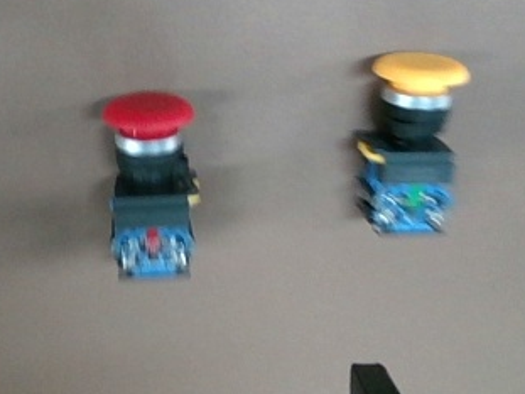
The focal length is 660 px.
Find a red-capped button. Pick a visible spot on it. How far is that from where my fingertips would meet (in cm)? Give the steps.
Where the fingertips would meet: pixel (158, 377), depth: about 16.4 cm
Red-capped button: pixel (142, 115), depth: about 27.0 cm
Forward = object depth - fingertip depth = 27.0 - 16.4 = 10.6 cm
Right of the fingertips: about -1.3 cm
Down from the fingertips: about -7.0 cm
Total distance = sqrt(forward^2 + right^2 + down^2) = sqrt(10.6^2 + (-1.3)^2 + (-7.0)^2) = 12.8 cm
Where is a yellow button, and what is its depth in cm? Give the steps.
Location: (412, 73)
Edges: (375, 74), (468, 74)
Size in the image = 468 - 375 = 93 px
Actual size: about 3.7 cm
Distance = focal length * actual size / size in the image = 660 * 3.7 / 93 = 26.3 cm
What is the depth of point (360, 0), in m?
0.287
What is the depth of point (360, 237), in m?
0.324
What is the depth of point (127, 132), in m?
0.272
